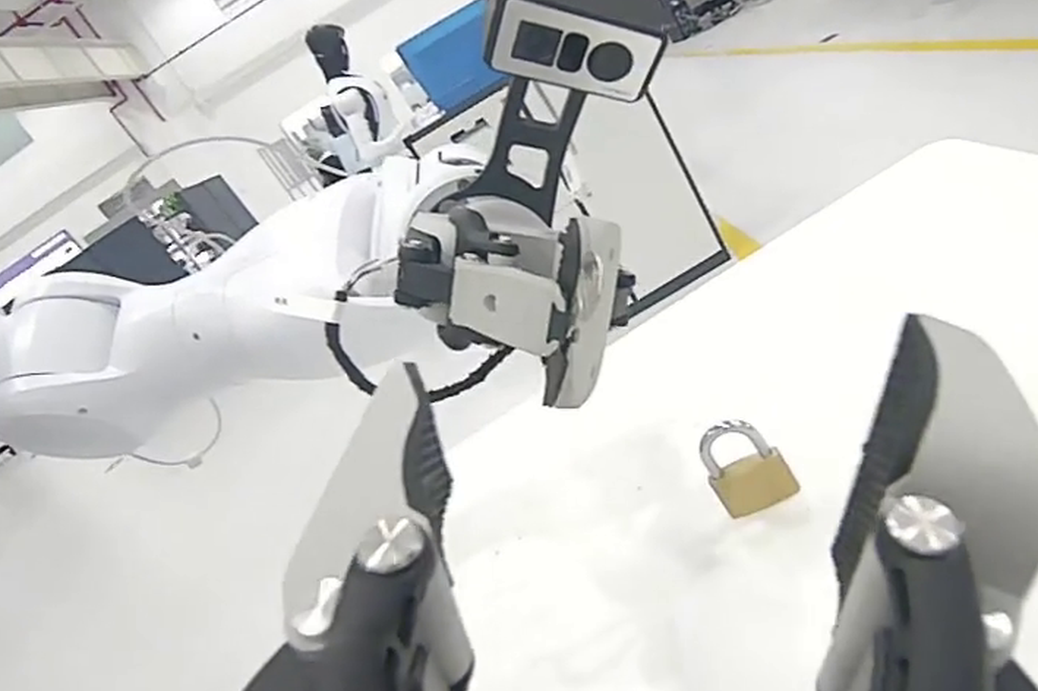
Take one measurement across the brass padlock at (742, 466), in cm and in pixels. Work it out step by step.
Actual size ≈ 4.0 cm
Edge pixels: (711, 484), (774, 449)
Apparent size = sqrt((774 - 711)^2 + (484 - 449)^2) = 72 px
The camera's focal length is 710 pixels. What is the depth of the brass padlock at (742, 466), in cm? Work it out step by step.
Depth = focal length * actual size / apparent size = 710 * 4.0 / 72 = 39.4 cm
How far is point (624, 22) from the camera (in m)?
0.257
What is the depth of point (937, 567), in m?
0.077
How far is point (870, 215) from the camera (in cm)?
61.0
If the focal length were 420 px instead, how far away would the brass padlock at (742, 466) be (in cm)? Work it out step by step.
Depth = focal length * actual size / apparent size = 420 * 4.0 / 72 = 23.3 cm
